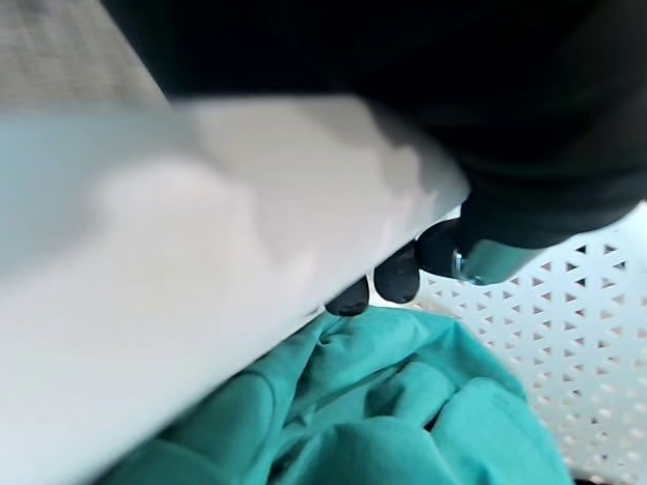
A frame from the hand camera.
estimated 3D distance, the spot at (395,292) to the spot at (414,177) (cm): 4.7
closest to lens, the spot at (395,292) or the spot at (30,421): spot at (30,421)
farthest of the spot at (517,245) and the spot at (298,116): spot at (517,245)
